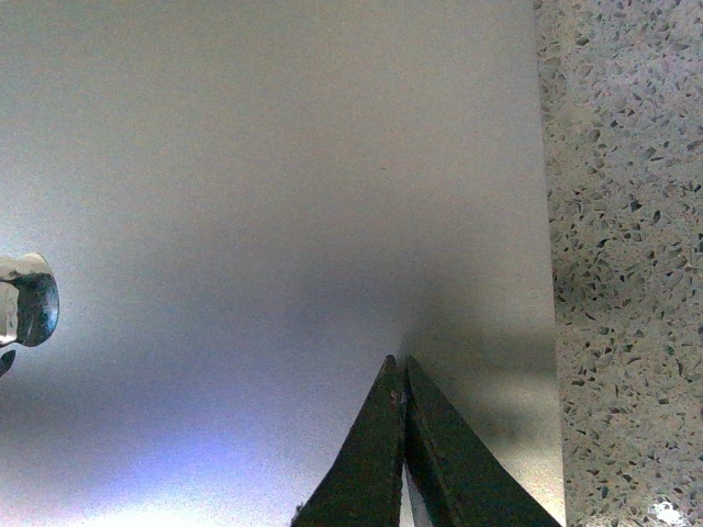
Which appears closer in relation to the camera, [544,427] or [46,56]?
[544,427]

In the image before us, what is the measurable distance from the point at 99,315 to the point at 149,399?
27 millimetres

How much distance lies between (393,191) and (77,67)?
9.6 cm

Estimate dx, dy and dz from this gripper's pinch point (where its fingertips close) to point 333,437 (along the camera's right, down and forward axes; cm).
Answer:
(-1.2, 1.9, 0.6)

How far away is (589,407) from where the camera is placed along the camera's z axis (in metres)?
0.122

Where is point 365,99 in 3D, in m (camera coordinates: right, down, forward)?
(0.003, -0.041, 0.107)

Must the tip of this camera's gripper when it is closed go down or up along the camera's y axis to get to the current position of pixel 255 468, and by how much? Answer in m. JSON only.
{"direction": "down", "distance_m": 0.028}

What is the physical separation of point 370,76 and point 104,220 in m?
0.080

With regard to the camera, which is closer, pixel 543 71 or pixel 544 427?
pixel 544 427

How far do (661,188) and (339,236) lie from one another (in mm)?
89

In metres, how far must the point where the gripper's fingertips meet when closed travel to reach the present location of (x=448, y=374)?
0.015

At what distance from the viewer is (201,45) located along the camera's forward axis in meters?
0.115

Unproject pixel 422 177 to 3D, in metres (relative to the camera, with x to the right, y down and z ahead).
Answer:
(0.017, -0.022, 0.105)

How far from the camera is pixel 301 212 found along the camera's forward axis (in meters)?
0.109

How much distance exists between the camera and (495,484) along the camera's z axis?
0.211ft

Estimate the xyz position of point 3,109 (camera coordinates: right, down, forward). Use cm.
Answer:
(-10.1, -4.6, 12.6)

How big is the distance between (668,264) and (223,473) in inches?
5.14

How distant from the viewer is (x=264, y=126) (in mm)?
111

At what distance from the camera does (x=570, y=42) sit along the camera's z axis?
0.402ft

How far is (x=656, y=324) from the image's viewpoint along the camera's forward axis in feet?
0.389

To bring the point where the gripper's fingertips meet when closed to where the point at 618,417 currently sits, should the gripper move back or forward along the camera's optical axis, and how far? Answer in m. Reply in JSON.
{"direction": "forward", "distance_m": 0.020}

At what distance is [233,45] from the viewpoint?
113 millimetres

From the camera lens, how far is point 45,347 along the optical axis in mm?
122
